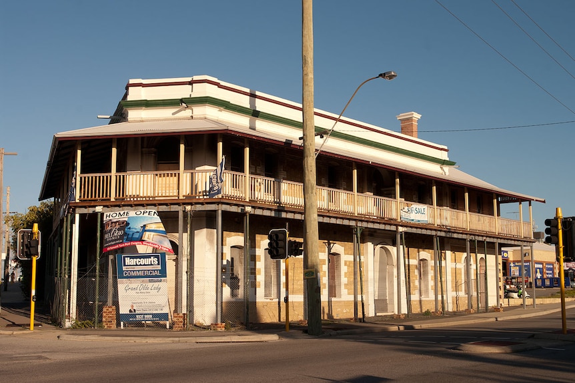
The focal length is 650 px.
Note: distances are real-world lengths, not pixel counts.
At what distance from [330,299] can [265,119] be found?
25.8 feet

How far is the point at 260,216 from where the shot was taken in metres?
24.5

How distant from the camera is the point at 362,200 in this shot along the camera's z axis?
27.0 meters

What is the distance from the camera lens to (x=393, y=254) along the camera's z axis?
30.6 meters

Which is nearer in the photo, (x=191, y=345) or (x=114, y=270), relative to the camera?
(x=191, y=345)

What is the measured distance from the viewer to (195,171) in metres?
21.2

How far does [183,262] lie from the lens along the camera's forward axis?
22562 millimetres

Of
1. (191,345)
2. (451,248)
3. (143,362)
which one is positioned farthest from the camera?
(451,248)

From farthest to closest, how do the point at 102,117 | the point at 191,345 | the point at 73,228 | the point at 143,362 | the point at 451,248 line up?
the point at 451,248, the point at 102,117, the point at 73,228, the point at 191,345, the point at 143,362

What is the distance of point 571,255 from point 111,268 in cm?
1516

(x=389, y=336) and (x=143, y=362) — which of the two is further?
(x=389, y=336)

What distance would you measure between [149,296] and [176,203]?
10.2ft

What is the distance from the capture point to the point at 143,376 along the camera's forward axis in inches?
412

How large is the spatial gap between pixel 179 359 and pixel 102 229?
13339mm

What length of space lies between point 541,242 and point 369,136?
48.0 m

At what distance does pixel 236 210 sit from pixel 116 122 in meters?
8.66

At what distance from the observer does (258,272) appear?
79.2 ft

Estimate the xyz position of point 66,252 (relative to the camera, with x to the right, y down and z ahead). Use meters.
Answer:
(-7.50, 2.06, 22.19)

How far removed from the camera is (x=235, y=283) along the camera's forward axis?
23.6 metres

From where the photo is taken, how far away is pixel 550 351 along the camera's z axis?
13.7 metres

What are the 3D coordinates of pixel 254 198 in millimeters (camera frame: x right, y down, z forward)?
(-1133, 252, 22453)

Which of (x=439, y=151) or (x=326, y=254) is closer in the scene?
(x=326, y=254)

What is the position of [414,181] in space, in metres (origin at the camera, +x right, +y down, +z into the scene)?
(6.29, -0.49, 32.38)
